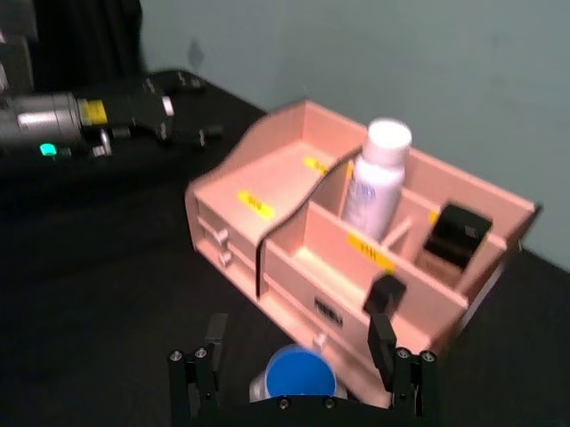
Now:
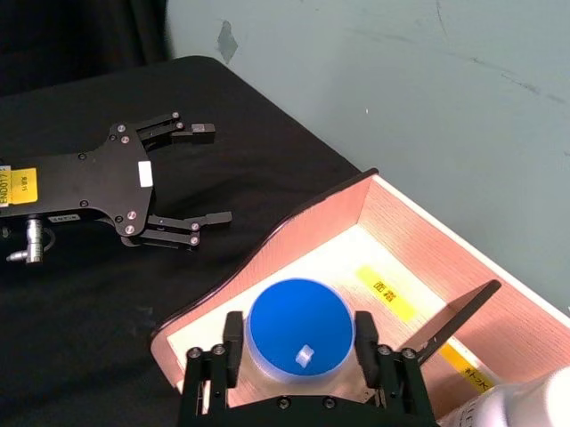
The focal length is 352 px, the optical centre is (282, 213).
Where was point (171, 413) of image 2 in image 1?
[194, 260]
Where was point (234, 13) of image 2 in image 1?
[201, 31]
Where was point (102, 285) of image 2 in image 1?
[131, 203]
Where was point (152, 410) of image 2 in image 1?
[181, 260]
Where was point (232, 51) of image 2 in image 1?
[200, 61]
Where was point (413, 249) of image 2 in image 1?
[333, 142]
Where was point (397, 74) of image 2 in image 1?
[320, 58]
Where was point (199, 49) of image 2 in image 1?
[170, 64]
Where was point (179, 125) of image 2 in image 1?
[185, 82]
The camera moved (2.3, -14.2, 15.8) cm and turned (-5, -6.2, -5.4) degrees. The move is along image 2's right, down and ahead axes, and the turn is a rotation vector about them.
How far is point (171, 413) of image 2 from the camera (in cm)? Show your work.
Match in image 1: (194, 260)
Lens distortion: small
With the camera's turn undone = (194, 260) rotated by (5, 6.2, 5.4) degrees = (232, 222)
Parallax in y = 222 − 413 = -191 px
Pixels from centre = 222 − 213 = 9 px
Depth = (focal length × move down − pixels from centre × move ahead) ÷ parallax = (352 × (-14.2) − 9 × 15.8) ÷ (-191) = (-4998.4 − 142.2) ÷ (-191) = -5140.6 ÷ (-191) = 26.9 cm
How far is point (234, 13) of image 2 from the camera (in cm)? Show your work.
Match in image 1: (201, 31)
Lens distortion: small
With the camera's turn undone = (201, 31) rotated by (5, 6.2, 5.4) degrees = (257, -12)
Parallax in y = -12 − 13 = -25 px
Pixels from centre = -12 − 213 = -225 px
Depth = (focal length × move down − pixels from centre × move ahead) ÷ parallax = (352 × (-14.2) − (-225) × 15.8) ÷ (-25) = (-4998.4 − (-3555)) ÷ (-25) = -1443.4 ÷ (-25) = 57.7 cm
